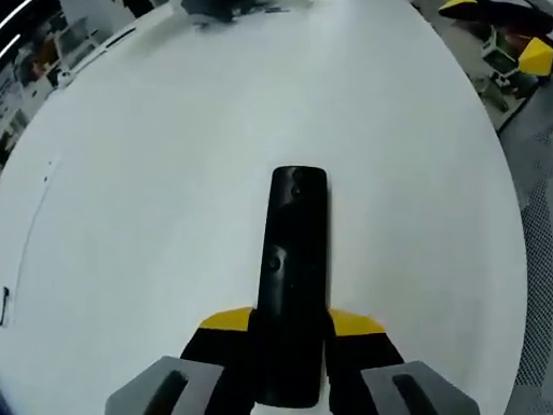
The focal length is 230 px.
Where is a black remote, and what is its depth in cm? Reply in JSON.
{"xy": [288, 317], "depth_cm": 10.1}
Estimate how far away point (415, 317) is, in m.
0.117
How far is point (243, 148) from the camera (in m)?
0.180
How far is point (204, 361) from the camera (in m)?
0.060
